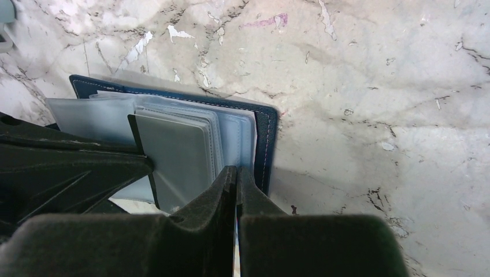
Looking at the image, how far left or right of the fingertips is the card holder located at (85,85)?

Left: 0.115 metres

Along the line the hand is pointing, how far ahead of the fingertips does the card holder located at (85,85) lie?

~0.070 metres

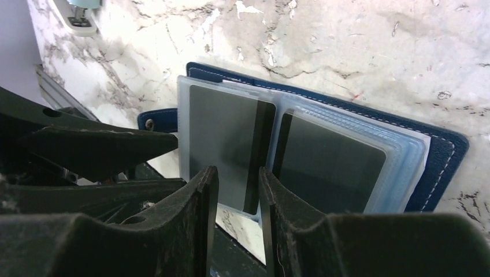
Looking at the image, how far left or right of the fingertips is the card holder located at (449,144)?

Right: 0.084 metres

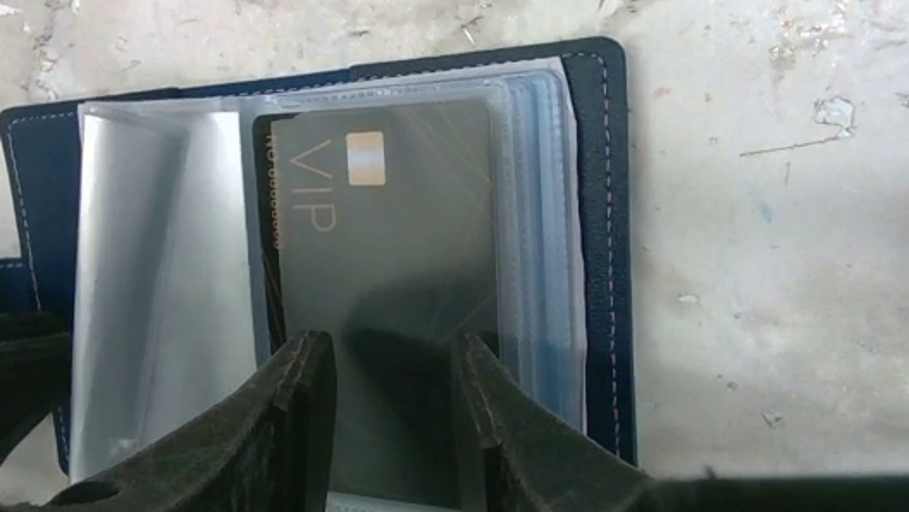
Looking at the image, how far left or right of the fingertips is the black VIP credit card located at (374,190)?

Left: 0.004 metres

